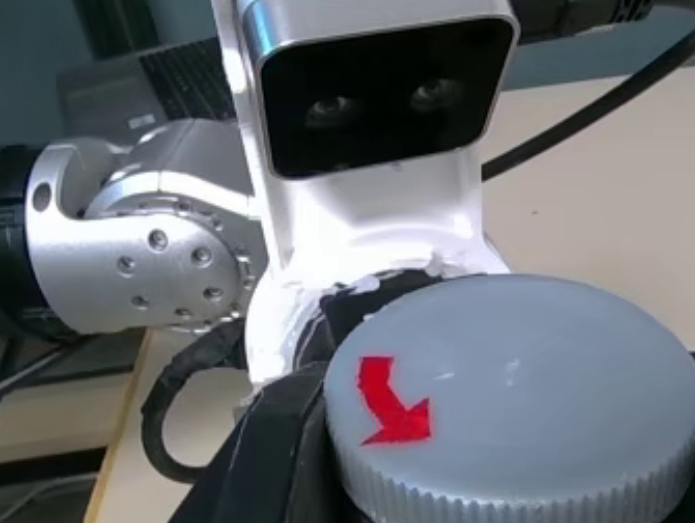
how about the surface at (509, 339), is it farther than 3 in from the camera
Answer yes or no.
Yes.

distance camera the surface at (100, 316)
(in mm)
It's about 267 mm away.

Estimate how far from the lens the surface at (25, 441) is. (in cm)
128.0 cm.

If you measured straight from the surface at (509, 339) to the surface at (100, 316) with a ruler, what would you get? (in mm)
I'd say 178 mm.

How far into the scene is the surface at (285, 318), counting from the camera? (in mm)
178 mm, roughly.

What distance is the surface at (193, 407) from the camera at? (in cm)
Maybe 37.1 cm.

